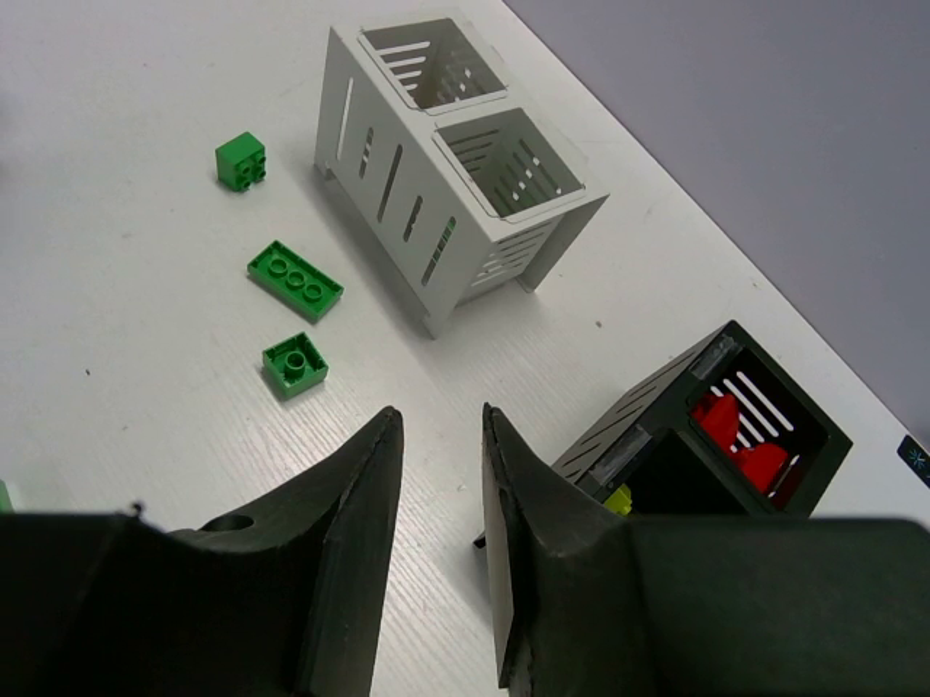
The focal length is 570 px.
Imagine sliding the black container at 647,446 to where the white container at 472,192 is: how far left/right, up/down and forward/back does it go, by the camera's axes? left by 3.7 inches / up by 5.8 inches / forward by 1.5 inches
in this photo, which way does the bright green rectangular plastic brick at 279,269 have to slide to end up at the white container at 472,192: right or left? right
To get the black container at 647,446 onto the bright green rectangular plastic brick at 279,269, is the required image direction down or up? up
